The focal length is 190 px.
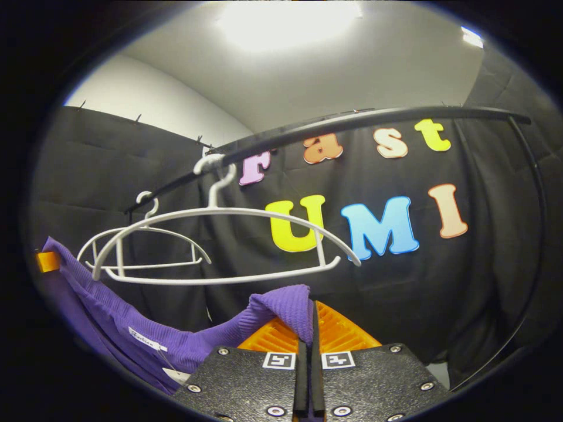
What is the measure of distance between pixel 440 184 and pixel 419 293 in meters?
0.607

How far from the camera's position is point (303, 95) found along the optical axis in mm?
2145

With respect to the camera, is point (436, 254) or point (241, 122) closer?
point (436, 254)

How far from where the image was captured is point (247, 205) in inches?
41.86

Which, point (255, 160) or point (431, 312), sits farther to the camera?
point (255, 160)

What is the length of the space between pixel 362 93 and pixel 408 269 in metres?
2.601

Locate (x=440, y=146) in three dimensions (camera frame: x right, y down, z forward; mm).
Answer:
(869, -431, 708)

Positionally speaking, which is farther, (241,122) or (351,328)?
(241,122)

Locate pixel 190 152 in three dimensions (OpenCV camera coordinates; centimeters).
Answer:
(-70.9, -50.1, 126.3)

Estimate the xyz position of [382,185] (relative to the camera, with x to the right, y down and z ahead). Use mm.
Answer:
(483, -144, 805)

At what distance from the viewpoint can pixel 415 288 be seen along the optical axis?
0.608m

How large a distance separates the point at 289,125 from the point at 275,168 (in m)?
0.396

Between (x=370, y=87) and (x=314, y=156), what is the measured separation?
6.604 ft

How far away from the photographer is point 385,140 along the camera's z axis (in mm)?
860

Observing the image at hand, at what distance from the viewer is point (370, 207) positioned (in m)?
0.804

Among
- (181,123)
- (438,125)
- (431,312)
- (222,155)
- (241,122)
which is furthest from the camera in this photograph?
(241,122)

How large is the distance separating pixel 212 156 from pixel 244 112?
2.845 m

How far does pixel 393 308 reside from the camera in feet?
2.042

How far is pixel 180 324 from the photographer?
0.703m

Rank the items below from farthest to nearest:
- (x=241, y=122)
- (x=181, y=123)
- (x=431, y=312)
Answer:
(x=241, y=122), (x=181, y=123), (x=431, y=312)

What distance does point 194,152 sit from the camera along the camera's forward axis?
130.7 cm

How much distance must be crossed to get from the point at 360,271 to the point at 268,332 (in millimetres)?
766

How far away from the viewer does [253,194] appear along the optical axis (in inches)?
42.11
